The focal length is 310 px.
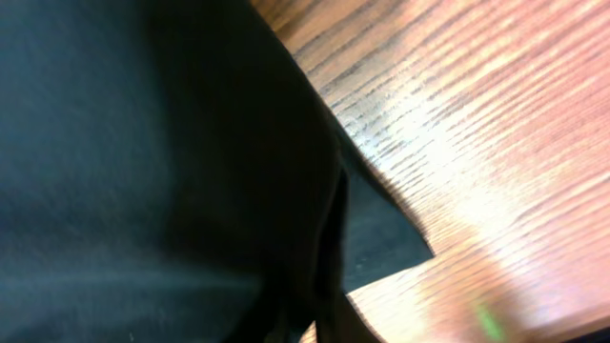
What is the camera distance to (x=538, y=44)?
0.122 metres

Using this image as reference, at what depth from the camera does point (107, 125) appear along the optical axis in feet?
0.419

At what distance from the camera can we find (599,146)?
0.154 metres

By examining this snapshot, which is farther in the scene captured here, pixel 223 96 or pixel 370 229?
pixel 370 229

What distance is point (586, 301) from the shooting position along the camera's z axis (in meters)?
0.240

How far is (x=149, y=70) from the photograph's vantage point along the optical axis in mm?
116

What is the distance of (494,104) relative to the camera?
0.136m

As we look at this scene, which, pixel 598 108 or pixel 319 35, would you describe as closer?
pixel 319 35

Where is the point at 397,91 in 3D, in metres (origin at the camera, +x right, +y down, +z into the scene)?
(0.040, -0.033, 0.130)

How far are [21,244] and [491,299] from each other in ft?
0.982

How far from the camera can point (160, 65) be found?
0.115m

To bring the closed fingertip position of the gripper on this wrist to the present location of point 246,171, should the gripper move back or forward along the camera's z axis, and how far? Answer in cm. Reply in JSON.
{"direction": "forward", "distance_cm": 5.1}

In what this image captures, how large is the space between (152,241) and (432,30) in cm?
16.4

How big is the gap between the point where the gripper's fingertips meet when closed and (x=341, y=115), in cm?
7.3

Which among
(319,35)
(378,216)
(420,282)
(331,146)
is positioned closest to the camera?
(319,35)

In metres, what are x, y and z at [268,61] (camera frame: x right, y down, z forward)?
(-0.013, -0.042, 0.118)

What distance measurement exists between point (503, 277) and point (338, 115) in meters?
0.178

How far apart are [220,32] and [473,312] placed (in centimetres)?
26.1

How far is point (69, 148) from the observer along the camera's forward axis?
132mm

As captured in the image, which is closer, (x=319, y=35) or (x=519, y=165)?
(x=319, y=35)

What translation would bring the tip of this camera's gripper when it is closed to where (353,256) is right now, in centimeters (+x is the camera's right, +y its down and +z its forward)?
(3.1, 1.8, 9.5)

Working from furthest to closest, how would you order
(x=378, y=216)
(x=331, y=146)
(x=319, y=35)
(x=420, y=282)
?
1. (x=420, y=282)
2. (x=378, y=216)
3. (x=331, y=146)
4. (x=319, y=35)

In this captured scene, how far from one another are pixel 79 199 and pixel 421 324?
0.249 meters

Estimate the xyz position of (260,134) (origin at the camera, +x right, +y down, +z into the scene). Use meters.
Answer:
(-0.018, -0.016, 0.136)

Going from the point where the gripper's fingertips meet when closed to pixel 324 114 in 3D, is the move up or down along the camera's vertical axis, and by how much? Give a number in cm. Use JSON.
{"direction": "up", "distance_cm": 5.9}

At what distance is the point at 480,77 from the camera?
12.9cm

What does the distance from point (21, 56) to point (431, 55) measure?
152 mm
